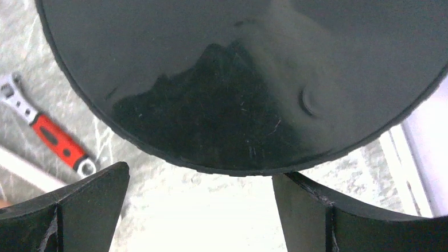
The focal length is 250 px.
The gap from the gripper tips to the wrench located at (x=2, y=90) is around 43 centimetres.
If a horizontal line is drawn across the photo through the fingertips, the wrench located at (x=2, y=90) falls above it.
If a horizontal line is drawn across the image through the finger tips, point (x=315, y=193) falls below it.
